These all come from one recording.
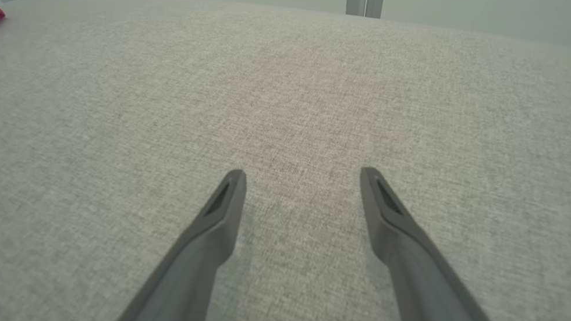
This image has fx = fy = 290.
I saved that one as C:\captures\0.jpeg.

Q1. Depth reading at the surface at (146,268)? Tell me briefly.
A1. Around 10.4 cm.

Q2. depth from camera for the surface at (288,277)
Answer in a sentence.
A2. It's 9.9 cm away.

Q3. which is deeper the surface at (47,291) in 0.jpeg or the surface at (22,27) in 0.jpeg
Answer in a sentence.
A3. My answer is the surface at (22,27) in 0.jpeg.

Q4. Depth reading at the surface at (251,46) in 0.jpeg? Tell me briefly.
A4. Close to 22.0 cm.

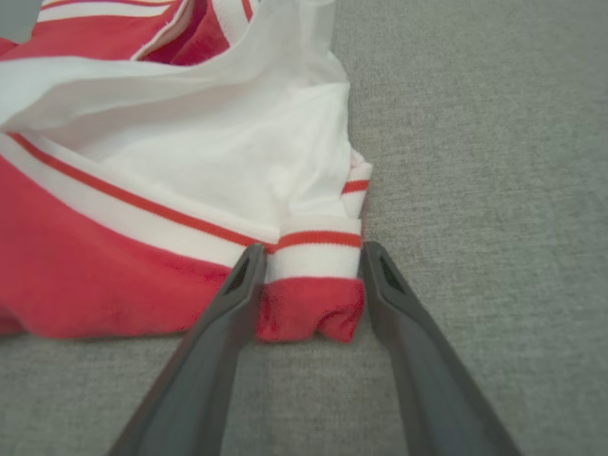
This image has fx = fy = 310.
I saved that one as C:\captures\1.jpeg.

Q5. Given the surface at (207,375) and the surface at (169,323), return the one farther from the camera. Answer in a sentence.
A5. The surface at (169,323) is farther.

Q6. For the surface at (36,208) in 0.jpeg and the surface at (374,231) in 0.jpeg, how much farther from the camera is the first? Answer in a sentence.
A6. I'd say 3.9 cm.

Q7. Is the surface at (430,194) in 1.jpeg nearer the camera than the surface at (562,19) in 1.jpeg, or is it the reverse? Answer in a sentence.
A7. The nearer one is the surface at (430,194) in 1.jpeg.

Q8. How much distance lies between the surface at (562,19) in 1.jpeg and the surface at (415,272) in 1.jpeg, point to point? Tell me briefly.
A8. approx 17.6 cm

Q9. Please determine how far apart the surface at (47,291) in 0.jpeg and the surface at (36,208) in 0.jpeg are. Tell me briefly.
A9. Straight line: 4.3 cm.

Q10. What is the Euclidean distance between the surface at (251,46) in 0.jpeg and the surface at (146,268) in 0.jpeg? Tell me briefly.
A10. roughly 17.4 cm

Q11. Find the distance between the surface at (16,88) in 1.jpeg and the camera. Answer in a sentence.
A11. Its depth is about 9.4 cm.

